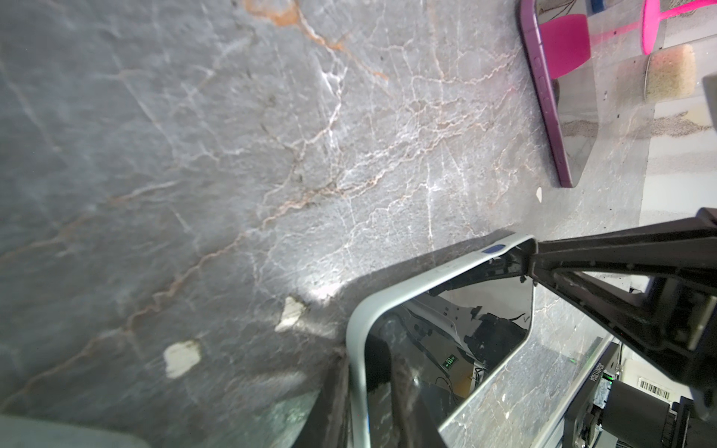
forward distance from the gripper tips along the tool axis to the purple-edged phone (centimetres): 15
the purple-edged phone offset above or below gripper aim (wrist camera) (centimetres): 8 up
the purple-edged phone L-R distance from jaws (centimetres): 16 right
